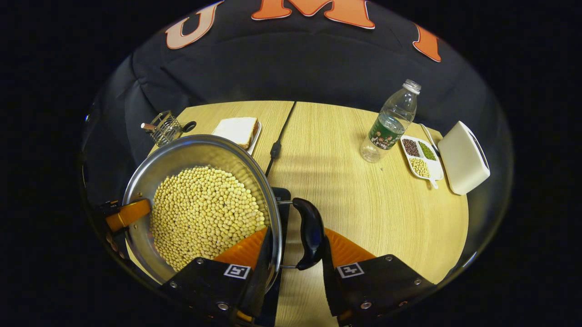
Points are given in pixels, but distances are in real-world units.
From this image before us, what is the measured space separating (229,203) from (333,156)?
0.243m

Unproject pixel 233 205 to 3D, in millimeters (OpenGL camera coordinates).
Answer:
(-73, -42, -189)

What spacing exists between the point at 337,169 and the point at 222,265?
287 mm

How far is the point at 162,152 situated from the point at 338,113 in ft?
1.478

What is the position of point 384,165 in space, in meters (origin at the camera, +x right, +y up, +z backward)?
(0.232, 0.033, -0.307)

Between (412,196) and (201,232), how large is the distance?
16.79 inches

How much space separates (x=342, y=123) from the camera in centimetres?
37.6

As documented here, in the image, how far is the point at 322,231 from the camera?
0.128 m

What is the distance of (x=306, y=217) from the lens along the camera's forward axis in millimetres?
136

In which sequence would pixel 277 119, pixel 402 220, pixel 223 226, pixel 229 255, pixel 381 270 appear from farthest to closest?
pixel 277 119
pixel 402 220
pixel 223 226
pixel 229 255
pixel 381 270

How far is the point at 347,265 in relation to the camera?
0.243 feet

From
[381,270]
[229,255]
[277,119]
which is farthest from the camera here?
[277,119]

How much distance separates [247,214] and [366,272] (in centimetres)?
15.7

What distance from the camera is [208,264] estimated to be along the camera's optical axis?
0.242ft

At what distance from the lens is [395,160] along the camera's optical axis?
1.027 feet

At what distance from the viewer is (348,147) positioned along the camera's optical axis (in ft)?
1.094

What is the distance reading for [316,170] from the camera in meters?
0.306

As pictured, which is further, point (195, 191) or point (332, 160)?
point (332, 160)

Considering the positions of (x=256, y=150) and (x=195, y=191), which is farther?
(x=256, y=150)

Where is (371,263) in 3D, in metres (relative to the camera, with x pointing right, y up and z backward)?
(0.054, -0.063, -0.070)

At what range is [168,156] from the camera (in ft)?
0.557

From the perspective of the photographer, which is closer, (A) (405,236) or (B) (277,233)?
(B) (277,233)

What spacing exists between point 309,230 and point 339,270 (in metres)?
0.059
